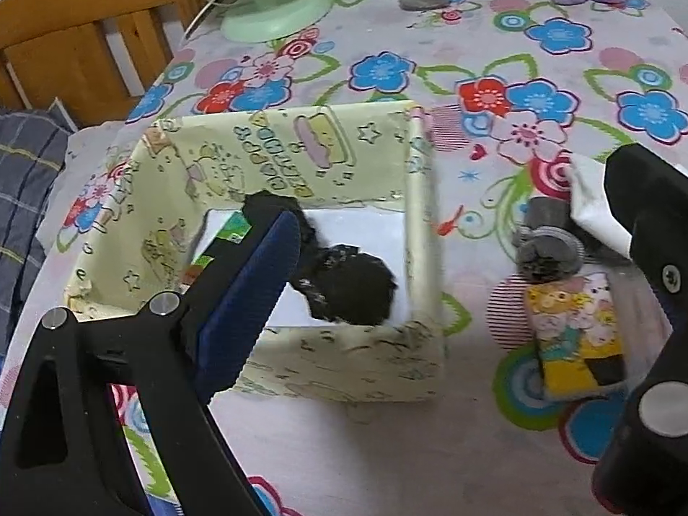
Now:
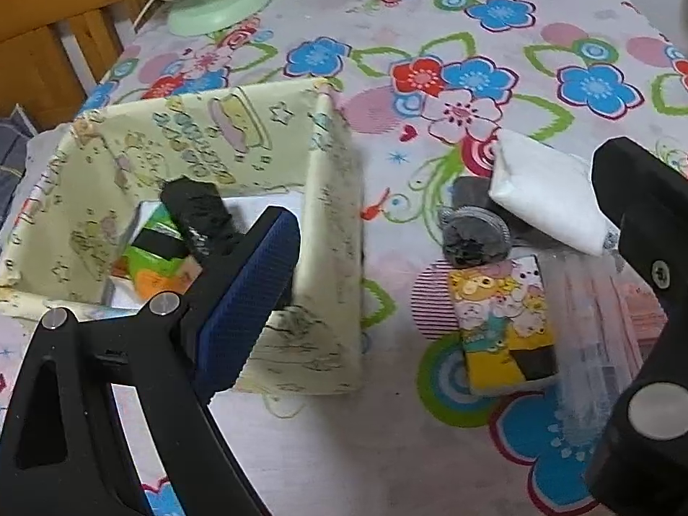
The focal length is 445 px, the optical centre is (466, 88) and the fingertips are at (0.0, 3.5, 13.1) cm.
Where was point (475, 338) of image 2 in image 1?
[553, 348]
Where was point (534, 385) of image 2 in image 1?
[603, 391]
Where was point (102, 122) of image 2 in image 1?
[177, 132]
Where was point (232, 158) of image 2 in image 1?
[313, 173]
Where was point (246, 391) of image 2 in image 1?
[327, 399]
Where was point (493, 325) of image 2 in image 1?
[569, 336]
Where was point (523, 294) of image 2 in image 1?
[594, 307]
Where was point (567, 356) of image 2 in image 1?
[635, 365]
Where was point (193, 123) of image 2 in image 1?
[276, 138]
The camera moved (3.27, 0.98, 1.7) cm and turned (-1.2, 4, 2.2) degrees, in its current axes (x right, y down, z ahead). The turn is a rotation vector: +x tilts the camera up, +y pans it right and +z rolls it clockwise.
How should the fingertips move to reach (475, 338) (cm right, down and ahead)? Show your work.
In image 1: (553, 348)
Lens distortion: too large to triangulate
Depth by eye ≈ 19.7 cm
Right of the camera ≈ 0.5 cm
Down from the camera ≈ 12.5 cm
From the fingertips = (right, down, depth) − fingertips = (0.5, 12.5, 19.7) − (0.0, 3.5, 13.1) = (0.5, 9.0, 6.6) cm
Between the fingers? no
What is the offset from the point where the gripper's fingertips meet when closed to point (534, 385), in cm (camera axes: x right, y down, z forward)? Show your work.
In image 1: (603, 391)
Lens distortion: too large to triangulate
Depth by eye ≈ 18.1 cm
Right of the camera ≈ 3.3 cm
Down from the camera ≈ 14.6 cm
From the fingertips = (right, down, depth) − fingertips = (3.3, 14.6, 18.1) − (0.0, 3.5, 13.1) = (3.3, 11.1, 5.0) cm
Between the fingers? no
